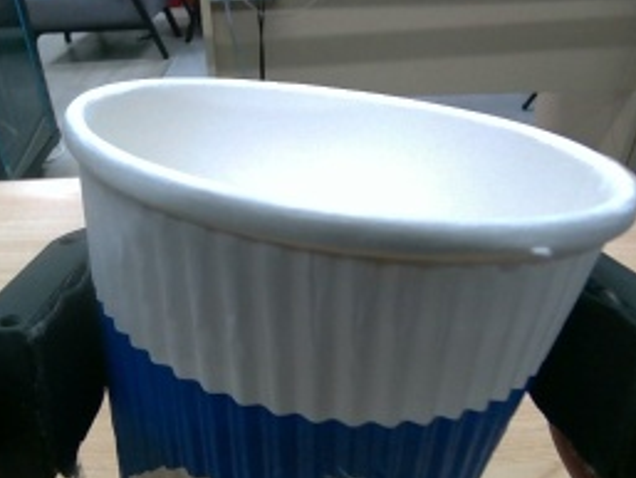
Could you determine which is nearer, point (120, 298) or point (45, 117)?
point (120, 298)

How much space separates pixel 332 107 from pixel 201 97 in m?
0.029

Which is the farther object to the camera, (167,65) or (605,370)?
(167,65)

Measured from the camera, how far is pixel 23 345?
61 millimetres

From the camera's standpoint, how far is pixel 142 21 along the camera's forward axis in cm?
299.4

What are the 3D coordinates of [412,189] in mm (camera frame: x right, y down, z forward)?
(19, -10, 112)

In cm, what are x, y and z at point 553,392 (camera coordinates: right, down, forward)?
(3.5, 2.3, 8.5)

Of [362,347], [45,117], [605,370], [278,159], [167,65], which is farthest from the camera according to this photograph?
[167,65]

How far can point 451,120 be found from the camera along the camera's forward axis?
0.353 feet

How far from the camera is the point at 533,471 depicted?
0.196 m

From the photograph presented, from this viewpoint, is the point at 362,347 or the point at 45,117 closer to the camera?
the point at 362,347

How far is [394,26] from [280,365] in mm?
1471

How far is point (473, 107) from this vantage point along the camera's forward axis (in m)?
2.282

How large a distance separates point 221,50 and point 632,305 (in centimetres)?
141.7

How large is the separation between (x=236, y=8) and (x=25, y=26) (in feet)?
2.831

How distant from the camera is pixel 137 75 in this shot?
9.146 feet

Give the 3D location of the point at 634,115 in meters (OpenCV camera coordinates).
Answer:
(0.892, -0.352, 1.602)

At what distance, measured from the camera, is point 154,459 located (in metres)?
0.067

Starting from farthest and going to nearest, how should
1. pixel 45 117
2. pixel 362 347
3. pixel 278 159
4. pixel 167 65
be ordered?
1. pixel 167 65
2. pixel 45 117
3. pixel 278 159
4. pixel 362 347

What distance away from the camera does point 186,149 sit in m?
0.096

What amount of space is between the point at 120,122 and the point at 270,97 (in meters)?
0.034

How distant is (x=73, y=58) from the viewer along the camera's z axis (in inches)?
121.93
